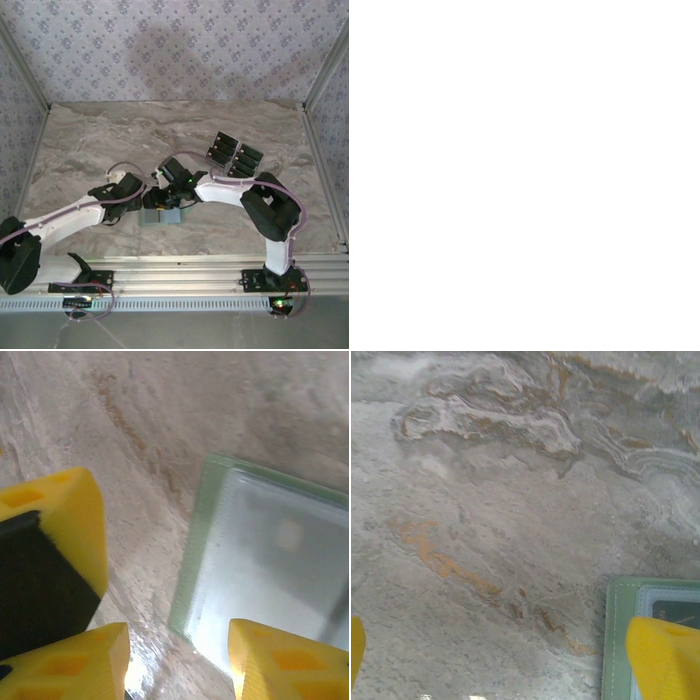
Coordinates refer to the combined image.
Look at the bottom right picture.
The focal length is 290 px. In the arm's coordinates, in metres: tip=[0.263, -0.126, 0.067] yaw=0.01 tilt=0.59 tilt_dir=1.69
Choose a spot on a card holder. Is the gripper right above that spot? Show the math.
Card holder: at (617, 636)
Where the gripper would land: (502, 610)
Offset right in the picture ≈ 0.056 m
Offset up in the picture ≈ -0.012 m
Picture right, in the arm's axes = (cos(yaw), sin(yaw)) = (cos(0.01), sin(0.01)) = (1.000, 0.010)
Picture up, in the arm's axes = (-sin(yaw), cos(yaw)) = (-0.010, 1.000)
Move = offset right × picture right + offset up × picture up = 0.056 × (1.000, 0.010) + (-0.012) × (-0.010, 1.000) = (0.056, -0.011) m
Target = tip + move = (0.263, -0.126) + (0.056, -0.011) = (0.319, -0.137) m
Length of the move = √(0.056² + (-0.011)²) = 0.057 m
Lined up (within 0.02 m)? 0.057 ≥ 0.02, so no
